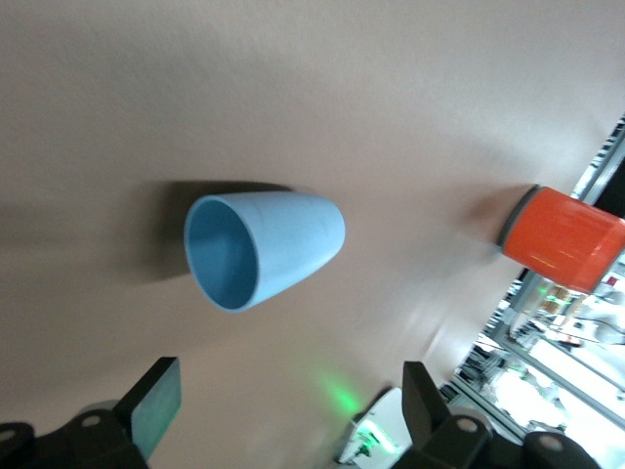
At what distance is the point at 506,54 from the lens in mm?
446

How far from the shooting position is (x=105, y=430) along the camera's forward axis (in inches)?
3.98

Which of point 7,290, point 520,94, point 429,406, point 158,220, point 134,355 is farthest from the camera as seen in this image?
point 520,94

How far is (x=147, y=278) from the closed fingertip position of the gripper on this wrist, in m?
0.147

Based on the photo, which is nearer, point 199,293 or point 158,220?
point 158,220

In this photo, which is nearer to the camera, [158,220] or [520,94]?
[158,220]

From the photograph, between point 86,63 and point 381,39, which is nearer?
point 86,63

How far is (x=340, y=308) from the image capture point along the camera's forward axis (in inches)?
19.04

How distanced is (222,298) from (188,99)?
5.07 inches

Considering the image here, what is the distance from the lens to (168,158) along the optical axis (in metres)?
0.228

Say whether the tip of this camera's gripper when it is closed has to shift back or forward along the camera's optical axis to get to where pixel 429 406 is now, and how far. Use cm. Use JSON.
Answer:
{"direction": "back", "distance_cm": 4.8}

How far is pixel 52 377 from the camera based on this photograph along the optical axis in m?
0.248

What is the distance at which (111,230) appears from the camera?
22.6cm

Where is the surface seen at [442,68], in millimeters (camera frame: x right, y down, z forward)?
(126, -168, 373)

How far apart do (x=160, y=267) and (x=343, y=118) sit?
184 millimetres

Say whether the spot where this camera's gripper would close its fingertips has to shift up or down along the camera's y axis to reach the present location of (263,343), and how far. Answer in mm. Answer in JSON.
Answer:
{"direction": "down", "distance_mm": 49}

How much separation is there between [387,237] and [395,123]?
6.15 inches

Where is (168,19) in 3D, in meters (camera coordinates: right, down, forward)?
(-0.075, -0.112, 0.191)

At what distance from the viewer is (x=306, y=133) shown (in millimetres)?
294

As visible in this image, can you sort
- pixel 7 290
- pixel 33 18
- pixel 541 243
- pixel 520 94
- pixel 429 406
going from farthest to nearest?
pixel 541 243 → pixel 520 94 → pixel 7 290 → pixel 33 18 → pixel 429 406

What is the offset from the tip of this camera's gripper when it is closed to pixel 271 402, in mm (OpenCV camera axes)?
(-46, 148, 321)

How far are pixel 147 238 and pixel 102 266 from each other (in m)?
0.031

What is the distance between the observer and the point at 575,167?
1.021 meters

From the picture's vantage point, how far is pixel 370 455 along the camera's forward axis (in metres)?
0.828

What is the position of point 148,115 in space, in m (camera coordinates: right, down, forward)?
(-0.092, -0.068, 0.208)

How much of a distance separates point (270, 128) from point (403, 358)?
66.8 cm

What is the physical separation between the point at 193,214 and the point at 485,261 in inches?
31.13
